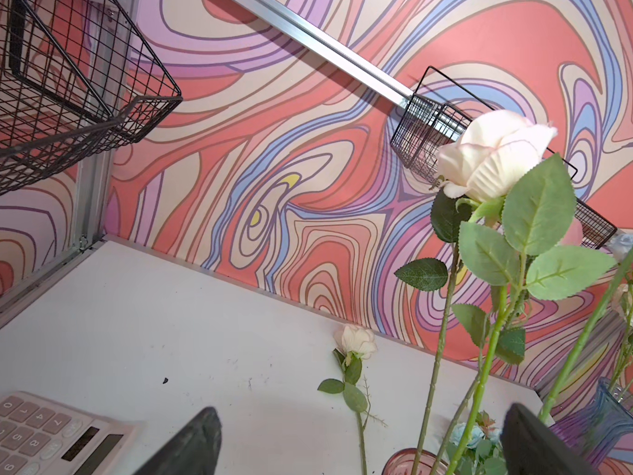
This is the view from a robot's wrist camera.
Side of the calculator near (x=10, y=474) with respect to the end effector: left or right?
My answer: left.
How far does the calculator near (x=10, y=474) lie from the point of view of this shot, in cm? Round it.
Depth: 28 centimeters.
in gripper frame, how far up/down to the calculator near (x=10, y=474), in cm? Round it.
Go 20 centimeters down.
